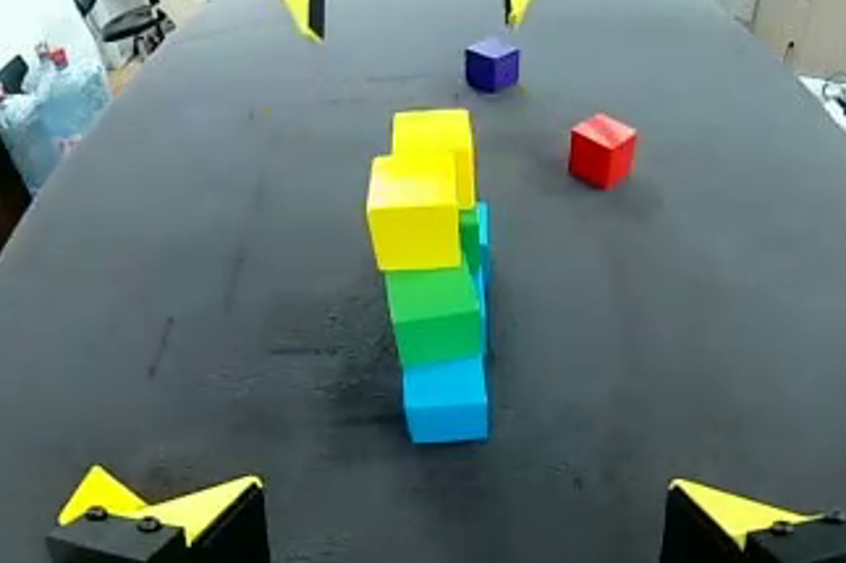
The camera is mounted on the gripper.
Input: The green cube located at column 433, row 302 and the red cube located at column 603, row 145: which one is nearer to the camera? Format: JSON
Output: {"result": "green cube"}
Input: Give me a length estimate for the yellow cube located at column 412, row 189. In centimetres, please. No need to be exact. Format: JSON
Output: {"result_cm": 4}
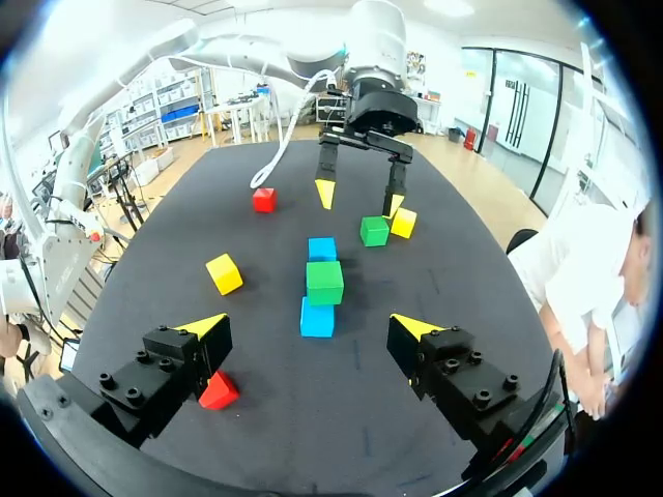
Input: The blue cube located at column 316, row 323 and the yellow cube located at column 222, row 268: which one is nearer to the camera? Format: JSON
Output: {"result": "blue cube"}
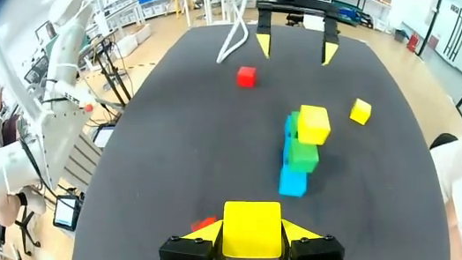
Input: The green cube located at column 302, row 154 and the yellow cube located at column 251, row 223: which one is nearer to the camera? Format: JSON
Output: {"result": "yellow cube"}
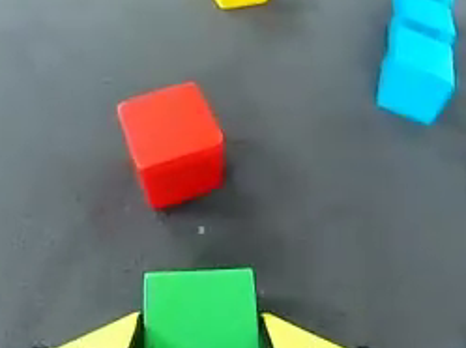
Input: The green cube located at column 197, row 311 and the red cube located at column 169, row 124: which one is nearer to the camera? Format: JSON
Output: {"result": "green cube"}
